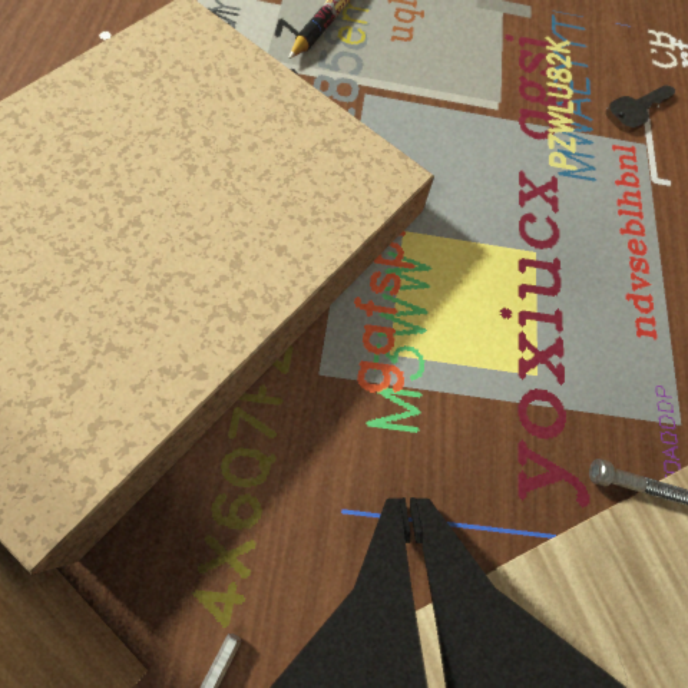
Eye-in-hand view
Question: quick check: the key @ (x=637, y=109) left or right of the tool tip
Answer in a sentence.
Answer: Horizontally, the key @ (x=637, y=109) is offset from the gripper to the right.

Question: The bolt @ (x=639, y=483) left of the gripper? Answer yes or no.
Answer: no

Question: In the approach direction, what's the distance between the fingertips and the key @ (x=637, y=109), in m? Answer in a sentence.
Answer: The along-axis distance from the fingertips to the key @ (x=637, y=109) works out to 0.091 meters.

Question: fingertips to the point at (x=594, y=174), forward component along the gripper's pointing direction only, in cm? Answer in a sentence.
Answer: Counting only the direction the gripper points, the point at (x=594, y=174) is ahead of the jaw tips by 7.5 centimeters.

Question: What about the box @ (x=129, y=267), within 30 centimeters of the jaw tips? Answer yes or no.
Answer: yes

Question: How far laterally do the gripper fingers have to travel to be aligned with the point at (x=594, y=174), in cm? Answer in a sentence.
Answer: The sideways correction needed to align the end effector with the point at (x=594, y=174) is 9.7 centimeters right.

